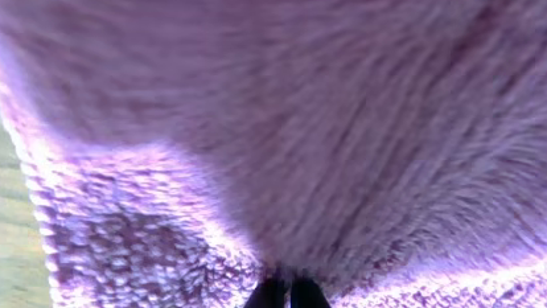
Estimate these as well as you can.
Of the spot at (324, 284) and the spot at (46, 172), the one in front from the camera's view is the spot at (46, 172).
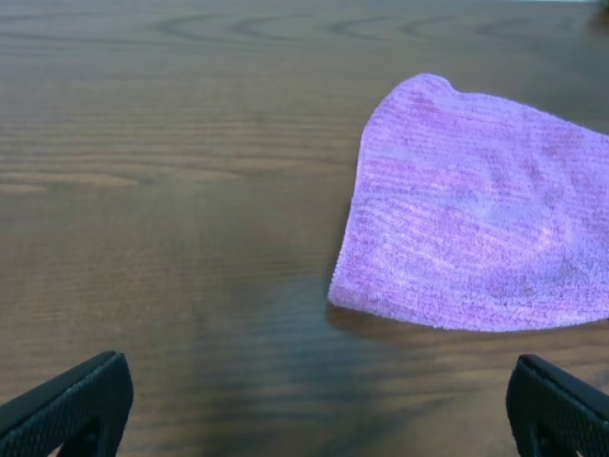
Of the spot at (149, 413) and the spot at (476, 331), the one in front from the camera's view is the spot at (149, 413).
